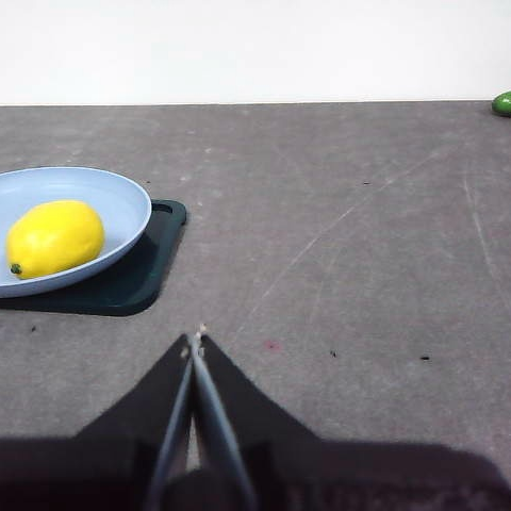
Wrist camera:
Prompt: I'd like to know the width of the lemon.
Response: about 0.07 m

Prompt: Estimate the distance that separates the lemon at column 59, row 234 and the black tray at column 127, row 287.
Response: about 0.06 m

